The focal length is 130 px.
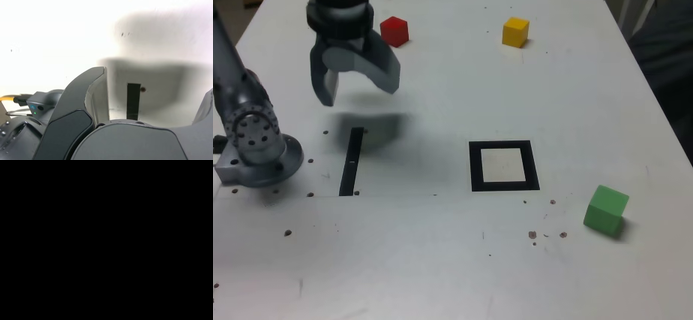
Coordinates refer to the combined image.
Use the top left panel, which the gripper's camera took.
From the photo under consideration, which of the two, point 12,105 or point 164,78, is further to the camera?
point 12,105

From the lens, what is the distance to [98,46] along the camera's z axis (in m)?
0.178

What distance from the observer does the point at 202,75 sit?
16.8 cm

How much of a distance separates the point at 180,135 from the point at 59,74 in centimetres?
19.7

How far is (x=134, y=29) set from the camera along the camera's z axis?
157mm

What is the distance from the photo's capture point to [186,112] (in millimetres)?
203

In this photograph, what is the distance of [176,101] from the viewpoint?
19.7 cm

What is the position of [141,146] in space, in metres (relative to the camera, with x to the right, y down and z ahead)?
(0.014, 0.026, 0.051)

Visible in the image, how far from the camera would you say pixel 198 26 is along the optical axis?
14.2 centimetres

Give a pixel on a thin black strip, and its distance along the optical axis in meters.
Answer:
(133, 101), 0.212 meters

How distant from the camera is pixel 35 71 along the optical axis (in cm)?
22.4

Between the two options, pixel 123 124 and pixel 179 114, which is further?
pixel 179 114

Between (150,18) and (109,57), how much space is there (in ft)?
0.227

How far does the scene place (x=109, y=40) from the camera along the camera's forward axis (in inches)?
6.72

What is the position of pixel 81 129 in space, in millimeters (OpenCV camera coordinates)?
(-12, 24, 64)

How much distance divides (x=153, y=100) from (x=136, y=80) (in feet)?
0.145

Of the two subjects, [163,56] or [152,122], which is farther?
[152,122]

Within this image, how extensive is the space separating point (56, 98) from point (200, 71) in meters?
0.218
